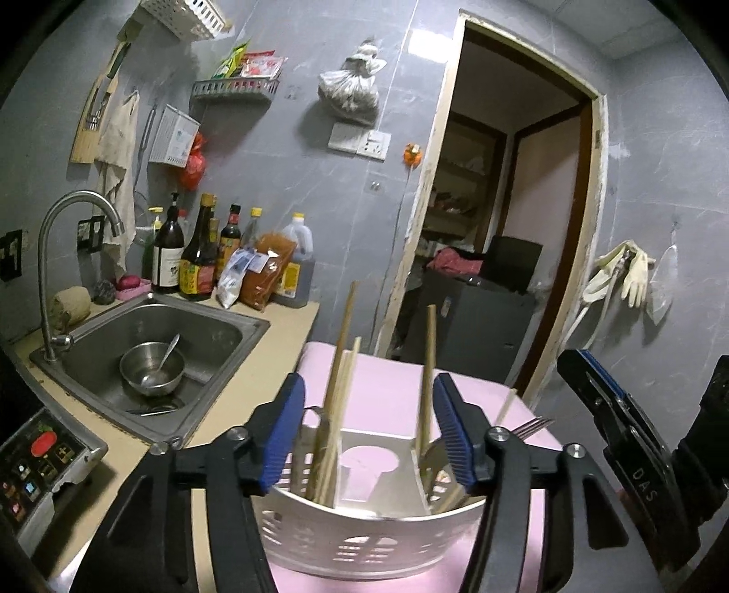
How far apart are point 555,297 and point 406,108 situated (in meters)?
0.93

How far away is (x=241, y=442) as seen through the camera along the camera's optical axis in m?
0.07

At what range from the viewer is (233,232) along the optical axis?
0.72 meters

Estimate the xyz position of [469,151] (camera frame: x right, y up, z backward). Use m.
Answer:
(0.831, 1.261, -1.893)

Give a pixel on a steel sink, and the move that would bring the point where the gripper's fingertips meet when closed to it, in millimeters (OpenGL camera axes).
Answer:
[219, 333], offset (-334, -24, -445)

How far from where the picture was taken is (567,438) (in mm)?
837

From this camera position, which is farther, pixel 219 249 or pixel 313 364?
pixel 219 249

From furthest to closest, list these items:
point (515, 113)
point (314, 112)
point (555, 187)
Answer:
1. point (515, 113)
2. point (555, 187)
3. point (314, 112)

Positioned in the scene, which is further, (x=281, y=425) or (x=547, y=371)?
(x=547, y=371)

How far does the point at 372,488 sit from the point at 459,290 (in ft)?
3.65

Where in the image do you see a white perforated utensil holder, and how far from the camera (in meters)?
[365,538], 0.127 meters

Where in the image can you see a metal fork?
[531,427]

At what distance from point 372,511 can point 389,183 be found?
2.557 feet

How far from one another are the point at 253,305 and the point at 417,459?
60.1cm

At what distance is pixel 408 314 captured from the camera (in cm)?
187.2

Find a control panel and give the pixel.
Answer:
(41, 461)

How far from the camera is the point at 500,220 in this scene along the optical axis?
1.86 metres

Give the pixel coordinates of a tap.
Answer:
(43, 258)

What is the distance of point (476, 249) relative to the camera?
2.02m

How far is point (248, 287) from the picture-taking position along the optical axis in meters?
0.67

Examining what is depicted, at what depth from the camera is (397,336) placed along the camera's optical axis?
192.8 centimetres

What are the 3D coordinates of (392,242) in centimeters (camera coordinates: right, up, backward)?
(8.0, 19.3, -81.5)

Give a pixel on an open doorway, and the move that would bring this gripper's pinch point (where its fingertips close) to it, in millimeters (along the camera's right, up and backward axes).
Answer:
[501, 256], offset (838, 353, -1432)
